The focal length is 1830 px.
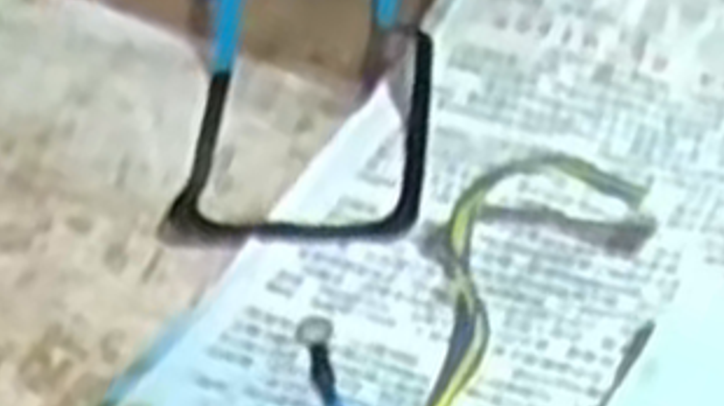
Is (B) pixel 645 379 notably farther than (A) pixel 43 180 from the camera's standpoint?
No

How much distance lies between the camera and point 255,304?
0.528 metres

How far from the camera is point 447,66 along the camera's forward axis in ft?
1.992

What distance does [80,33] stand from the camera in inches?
26.98

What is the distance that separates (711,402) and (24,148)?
0.851ft

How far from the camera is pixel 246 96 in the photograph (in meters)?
0.630

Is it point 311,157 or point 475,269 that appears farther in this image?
point 311,157

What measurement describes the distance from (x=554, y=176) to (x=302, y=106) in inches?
4.11

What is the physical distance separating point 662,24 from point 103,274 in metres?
0.204

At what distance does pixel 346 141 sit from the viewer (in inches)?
23.33

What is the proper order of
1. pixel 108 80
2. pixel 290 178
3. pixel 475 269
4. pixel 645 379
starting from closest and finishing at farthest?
pixel 645 379
pixel 475 269
pixel 290 178
pixel 108 80

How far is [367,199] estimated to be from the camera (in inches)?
22.18

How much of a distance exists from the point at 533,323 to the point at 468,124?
10.0 centimetres

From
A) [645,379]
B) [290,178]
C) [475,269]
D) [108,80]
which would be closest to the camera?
[645,379]

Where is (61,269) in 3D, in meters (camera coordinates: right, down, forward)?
(-0.091, 0.020, 0.557)

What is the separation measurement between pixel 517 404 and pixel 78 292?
0.142 m

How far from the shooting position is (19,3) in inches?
28.02

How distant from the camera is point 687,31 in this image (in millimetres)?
611

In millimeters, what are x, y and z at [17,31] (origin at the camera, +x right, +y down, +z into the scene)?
(-129, -64, 690)

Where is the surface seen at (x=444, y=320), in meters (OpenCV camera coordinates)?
(0.024, 0.034, 0.521)

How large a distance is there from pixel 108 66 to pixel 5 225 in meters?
0.101

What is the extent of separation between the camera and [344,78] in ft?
2.106

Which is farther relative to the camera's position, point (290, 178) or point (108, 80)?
point (108, 80)
